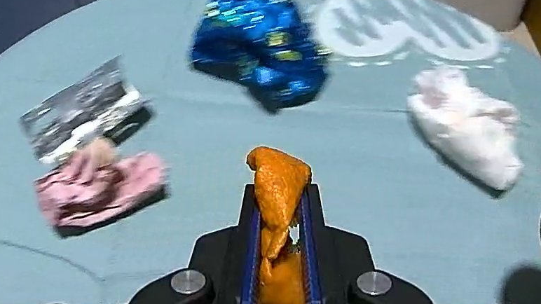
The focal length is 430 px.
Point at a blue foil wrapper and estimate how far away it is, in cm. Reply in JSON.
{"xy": [254, 38], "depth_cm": 25.6}
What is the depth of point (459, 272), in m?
0.203
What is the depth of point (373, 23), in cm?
32.8
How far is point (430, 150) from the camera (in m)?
0.254
